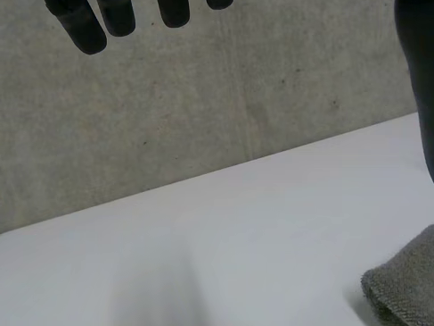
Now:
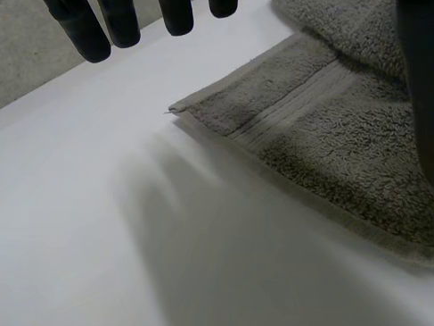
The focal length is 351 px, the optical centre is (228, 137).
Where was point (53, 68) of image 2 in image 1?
[184, 172]
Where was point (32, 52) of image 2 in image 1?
[174, 156]
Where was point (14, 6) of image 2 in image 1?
[175, 121]
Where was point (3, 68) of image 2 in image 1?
[149, 164]
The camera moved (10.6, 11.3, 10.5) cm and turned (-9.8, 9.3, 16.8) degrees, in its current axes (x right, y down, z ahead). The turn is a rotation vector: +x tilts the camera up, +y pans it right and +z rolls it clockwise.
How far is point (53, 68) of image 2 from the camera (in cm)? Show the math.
In image 1: (184, 172)
Lens distortion: small
Without the rotation = (184, 172) rotated by (9.8, -9.3, -16.8) degrees = (129, 133)
Shift in x = 129 − 53 = 76 px
Pixels from centre = 129 − 228 = -99 px
Depth = (focal length × move right − pixels from centre × move ahead) / shift = (351 × 10.6 − (-99) × 10.5) / 76 = (3720.6 − (-1039.5)) / 76 = 4760.1 / 76 = 62.6 cm
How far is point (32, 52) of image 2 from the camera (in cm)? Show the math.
In image 1: (174, 156)
Lens distortion: small
Without the rotation = (174, 156) rotated by (9.8, -9.3, -16.8) degrees = (114, 120)
Shift in x = 114 − 32 = 82 px
Pixels from centre = 114 − 228 = -114 px
Depth = (focal length × move right − pixels from centre × move ahead) / shift = (351 × 10.6 − (-114) × 10.5) / 82 = (3720.6 − (-1197)) / 82 = 4917.6 / 82 = 60.0 cm
